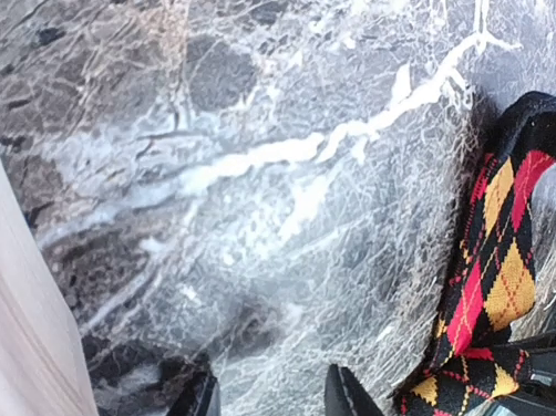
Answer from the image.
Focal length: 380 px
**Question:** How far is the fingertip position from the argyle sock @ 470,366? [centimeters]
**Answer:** 12.3 cm.

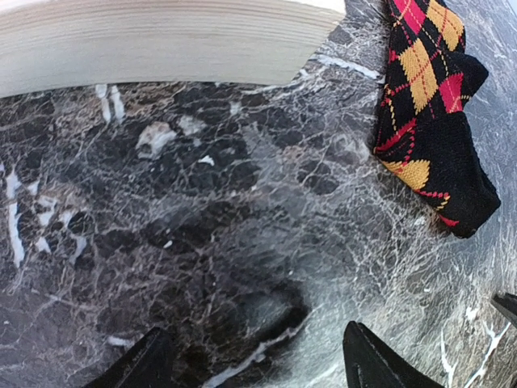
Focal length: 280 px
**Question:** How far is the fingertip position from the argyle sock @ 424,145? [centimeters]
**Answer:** 11.5 cm.

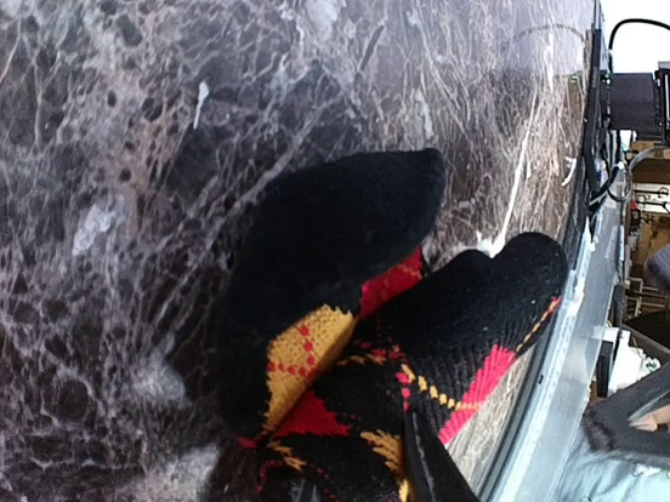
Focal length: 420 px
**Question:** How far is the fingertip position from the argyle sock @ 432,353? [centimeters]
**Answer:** 2.8 cm.

